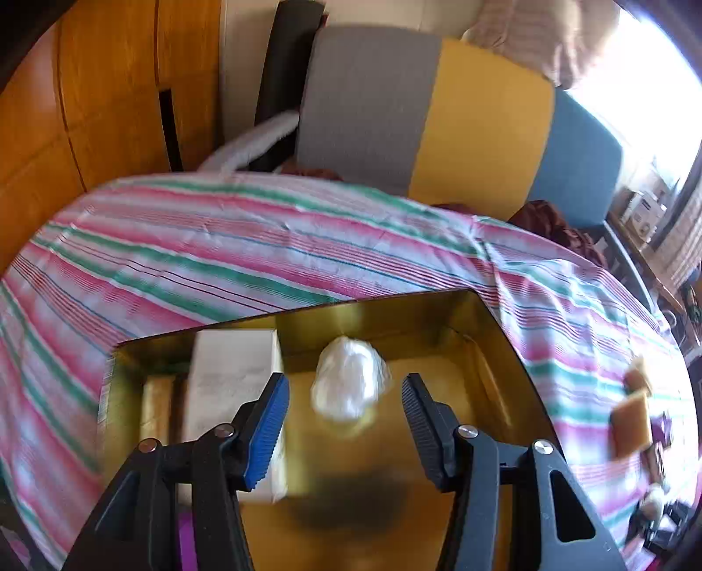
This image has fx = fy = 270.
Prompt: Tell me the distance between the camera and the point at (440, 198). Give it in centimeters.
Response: That's 75 cm.

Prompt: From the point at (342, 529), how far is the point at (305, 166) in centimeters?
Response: Best guess: 89 cm.

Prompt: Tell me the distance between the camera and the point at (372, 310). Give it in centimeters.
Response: I'd say 18 cm.

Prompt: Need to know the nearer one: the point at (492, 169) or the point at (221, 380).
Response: The point at (221, 380) is closer.

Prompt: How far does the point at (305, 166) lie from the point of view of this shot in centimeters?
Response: 78 cm or so.

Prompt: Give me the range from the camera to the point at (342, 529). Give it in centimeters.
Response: Maybe 13 cm.

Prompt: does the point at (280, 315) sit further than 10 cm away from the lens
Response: yes

